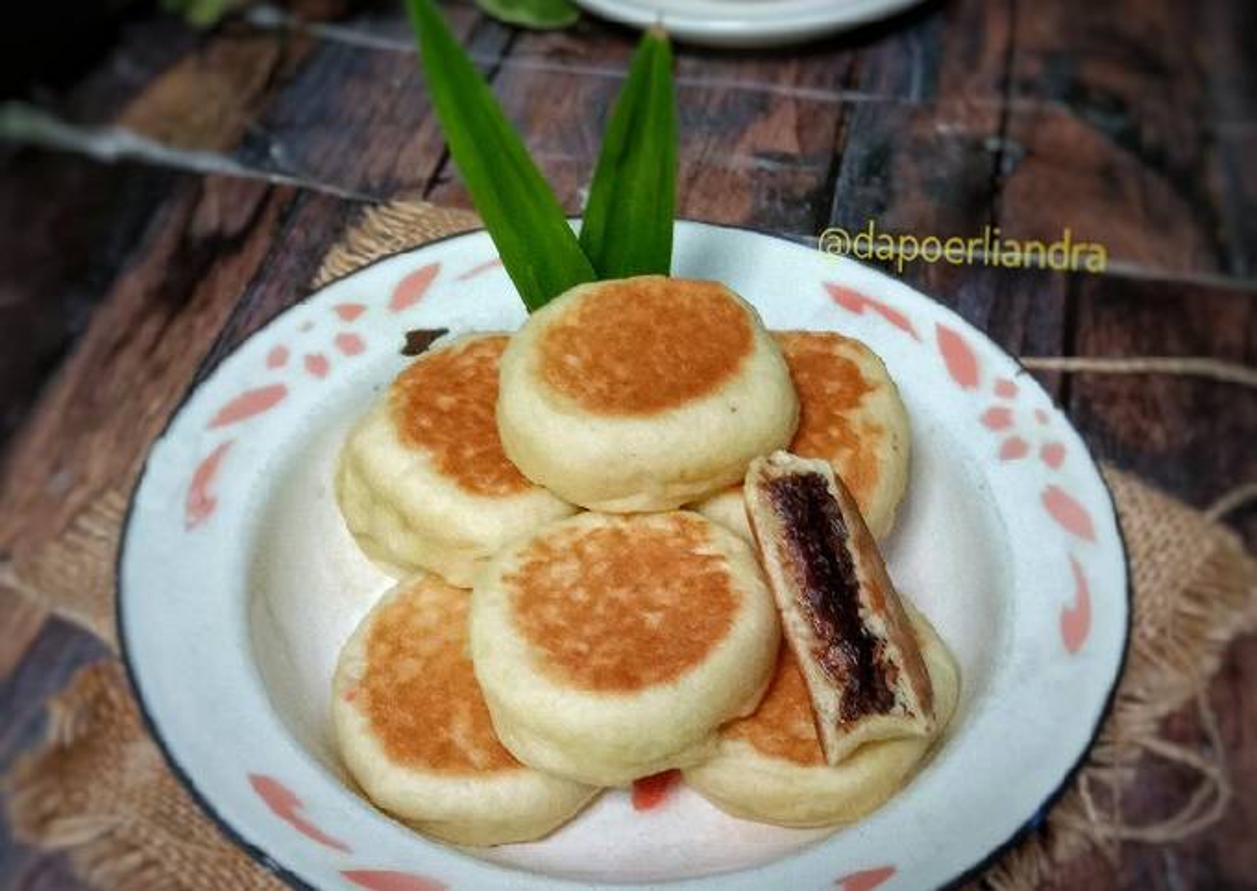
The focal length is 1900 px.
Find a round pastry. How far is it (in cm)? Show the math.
Location: (620, 642)
Edge pixels: (479, 679), (771, 601)
Size in pixels = sqrt((771 - 479)^2 + (679 - 601)^2) = 302 px
Actual size: about 6.5 cm
Distance = focal length * actual size / size in pixels = 1900 * 6.5 / 302 = 40.9 cm
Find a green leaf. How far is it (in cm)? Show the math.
Location: (636, 172)
Edge pixels: (622, 276), (657, 30)
Size in pixels = sqrt((657 - 622)^2 + (276 - 30)^2) = 248 px
Actual size: about 6.2 cm
Distance = focal length * actual size / size in pixels = 1900 * 6.2 / 248 = 47.5 cm
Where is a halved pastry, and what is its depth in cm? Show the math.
Location: (838, 607)
Edge pixels: (779, 451), (890, 736)
Size in pixels = sqrt((890 - 779)^2 + (736 - 451)^2) = 306 px
Actual size: about 6.8 cm
Distance = focal length * actual size / size in pixels = 1900 * 6.8 / 306 = 42.2 cm
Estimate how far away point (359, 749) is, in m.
0.43
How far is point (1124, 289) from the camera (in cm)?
56.3
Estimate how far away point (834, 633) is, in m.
0.42
